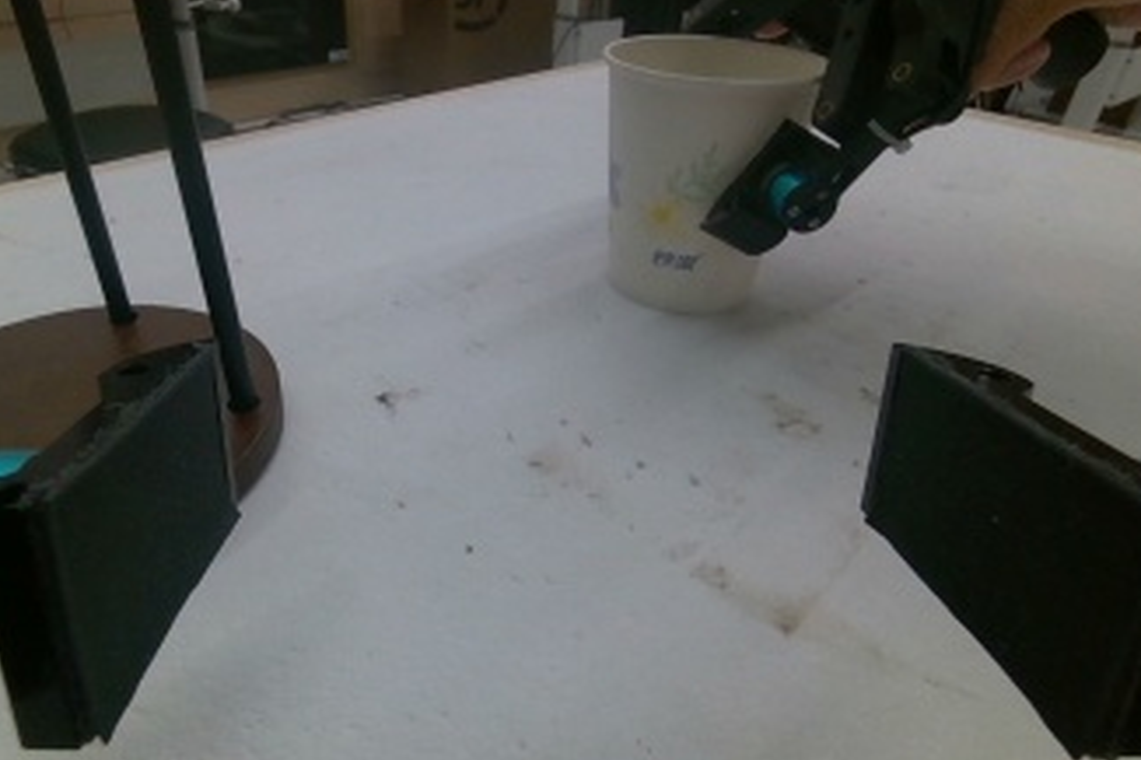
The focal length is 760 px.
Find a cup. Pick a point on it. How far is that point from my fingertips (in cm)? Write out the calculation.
Where the fingertips would meet: at (544, 421), depth ≈ 11.4 cm
Cup: at (705, 92), depth ≈ 22.4 cm
Ahead = object depth - fingertip depth = 22.4 - 11.4 = 11.0 cm
Right of the fingertips ≈ 5.7 cm
Down from the fingertips ≈ -9.0 cm
Total distance = sqrt(ahead^2 + right^2 + down^2) = sqrt(11.0^2 + 5.7^2 + (-9.0)^2) = 15.3 cm
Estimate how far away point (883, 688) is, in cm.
14.6
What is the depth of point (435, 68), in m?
2.575
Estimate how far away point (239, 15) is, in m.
2.453
